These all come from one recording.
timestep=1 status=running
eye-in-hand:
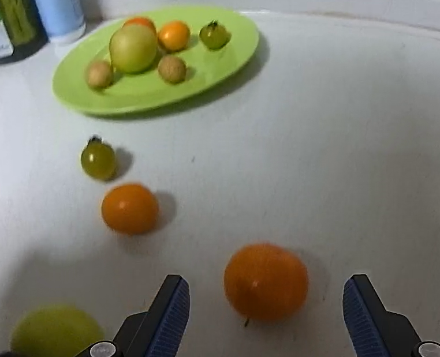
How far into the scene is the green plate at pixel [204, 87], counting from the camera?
approximately 0.285m

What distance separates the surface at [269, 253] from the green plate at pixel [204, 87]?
approximately 0.169m

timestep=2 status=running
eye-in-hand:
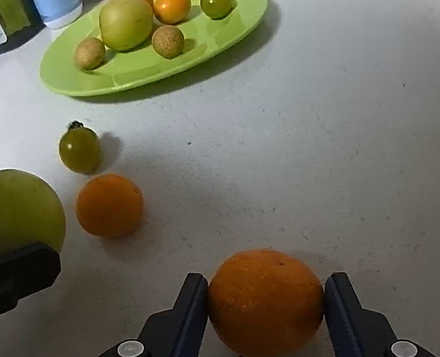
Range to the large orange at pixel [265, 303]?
approximately 0.103m

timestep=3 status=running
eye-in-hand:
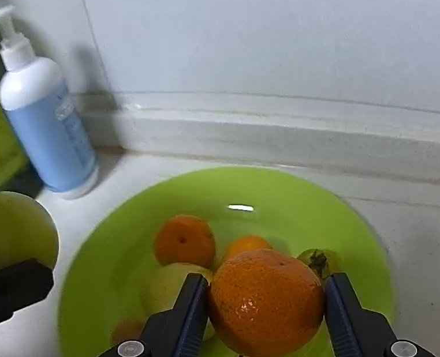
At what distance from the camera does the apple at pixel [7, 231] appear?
approximately 0.134m

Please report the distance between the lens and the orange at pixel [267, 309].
approximately 0.103m

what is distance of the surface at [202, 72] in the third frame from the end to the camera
approximately 0.323m

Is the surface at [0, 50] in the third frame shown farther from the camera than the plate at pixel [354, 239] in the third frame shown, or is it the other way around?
the surface at [0, 50] in the third frame shown

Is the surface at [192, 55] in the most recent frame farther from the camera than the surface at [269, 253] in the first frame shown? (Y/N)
Y

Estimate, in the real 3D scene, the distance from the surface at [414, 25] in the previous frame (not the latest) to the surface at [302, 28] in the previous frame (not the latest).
approximately 0.103m

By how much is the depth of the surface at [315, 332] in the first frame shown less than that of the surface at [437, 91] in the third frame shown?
0.065m

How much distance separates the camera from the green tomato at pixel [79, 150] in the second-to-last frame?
approximately 0.200m

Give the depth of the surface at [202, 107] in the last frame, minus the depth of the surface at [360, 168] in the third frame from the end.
0.083m

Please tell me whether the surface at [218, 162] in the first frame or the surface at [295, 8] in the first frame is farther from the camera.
the surface at [295, 8] in the first frame

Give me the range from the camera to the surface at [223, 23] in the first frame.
approximately 0.374m

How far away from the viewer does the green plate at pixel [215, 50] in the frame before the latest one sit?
approximately 0.238m

